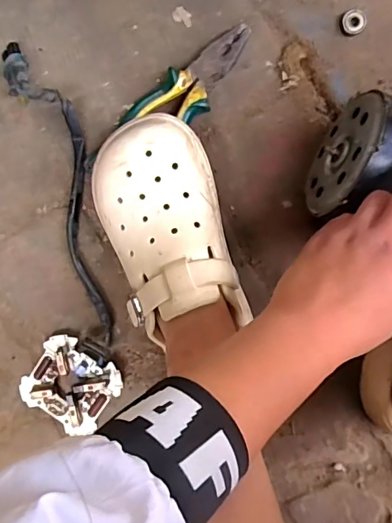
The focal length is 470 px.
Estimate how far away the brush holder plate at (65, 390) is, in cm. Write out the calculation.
Opposite edges: (44, 342), (120, 395)
True size: about 9.5 cm
Size in the image = sqrt((120 - 44)^2 + (395 - 342)^2) = 93 px
Distance = focal length * true size / size in the image = 470 * 9.5 / 93 = 48.0 cm
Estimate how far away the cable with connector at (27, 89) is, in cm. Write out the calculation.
Opposite edges: (5, 46), (112, 340)
True size: about 29.8 cm
Size in the image = sqrt((112 - 5)^2 + (340 - 46)^2) = 313 px
Distance = focal length * true size / size in the image = 470 * 29.8 / 313 = 44.7 cm
